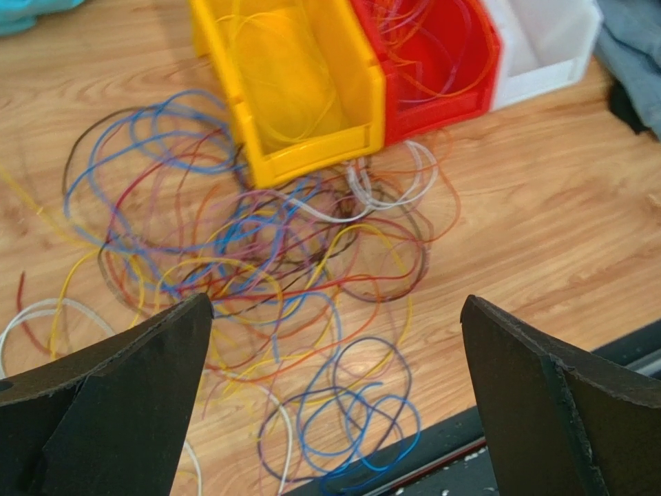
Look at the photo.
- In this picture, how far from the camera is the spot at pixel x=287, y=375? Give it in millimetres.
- I'd estimate 387 millimetres.
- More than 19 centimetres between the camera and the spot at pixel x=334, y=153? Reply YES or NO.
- YES
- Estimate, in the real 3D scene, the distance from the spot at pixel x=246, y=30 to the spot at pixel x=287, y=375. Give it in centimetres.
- Somewhere around 31.9 centimetres.
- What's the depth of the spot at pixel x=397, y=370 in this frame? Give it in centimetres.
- 40.9 centimetres from the camera.
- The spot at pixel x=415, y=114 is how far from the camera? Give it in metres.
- 0.395 metres.
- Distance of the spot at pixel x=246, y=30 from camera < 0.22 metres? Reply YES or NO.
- NO
